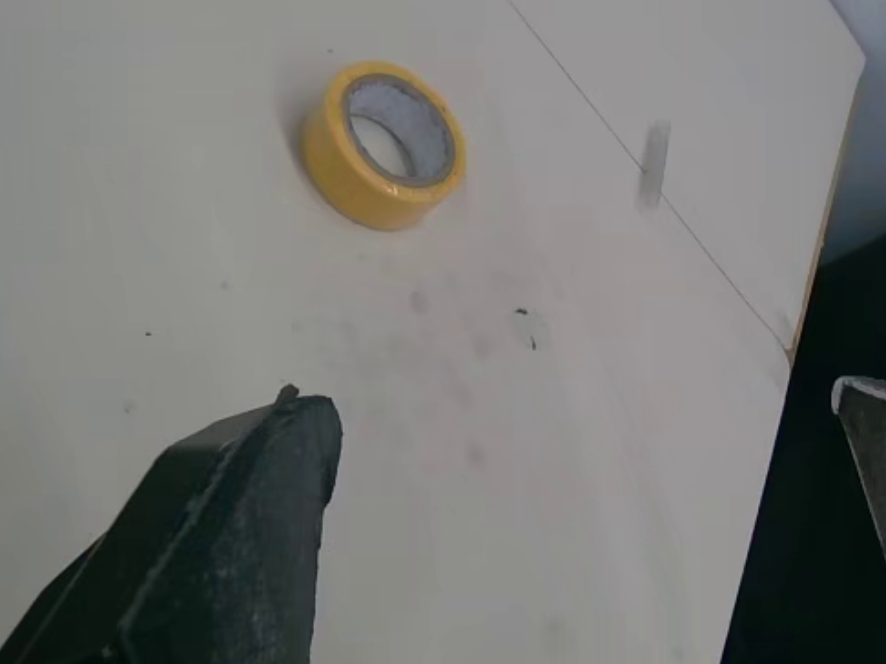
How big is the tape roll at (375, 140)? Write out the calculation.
True size ≈ 4.1 cm
Opposite edges: (327, 92), (437, 201)
Size in pixels = √((437 - 327)² + (201 - 92)²) = 155 px
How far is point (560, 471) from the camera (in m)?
0.230
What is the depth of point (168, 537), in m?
0.061
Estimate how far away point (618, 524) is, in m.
0.239
